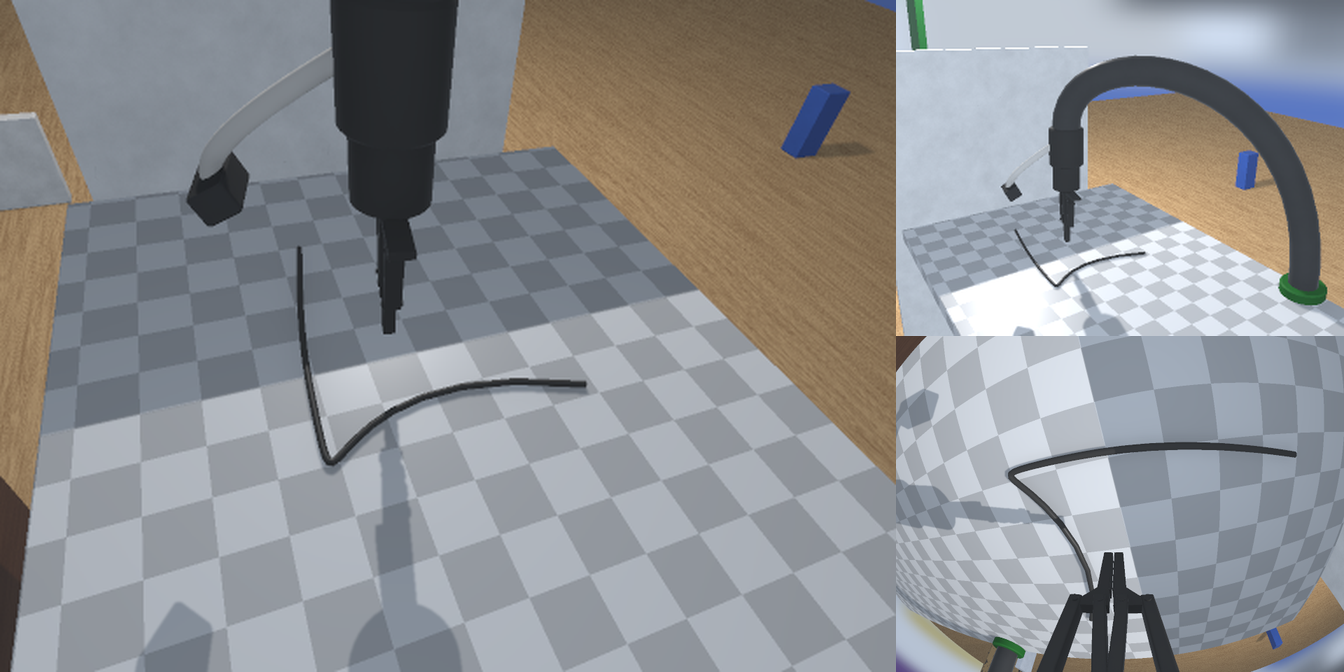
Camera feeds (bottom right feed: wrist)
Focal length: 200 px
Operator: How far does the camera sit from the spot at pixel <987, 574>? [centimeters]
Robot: 24.8cm
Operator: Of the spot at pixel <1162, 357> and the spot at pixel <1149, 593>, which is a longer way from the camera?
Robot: the spot at pixel <1149, 593>
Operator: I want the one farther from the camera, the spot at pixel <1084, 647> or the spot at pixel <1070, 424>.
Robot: the spot at pixel <1084, 647>
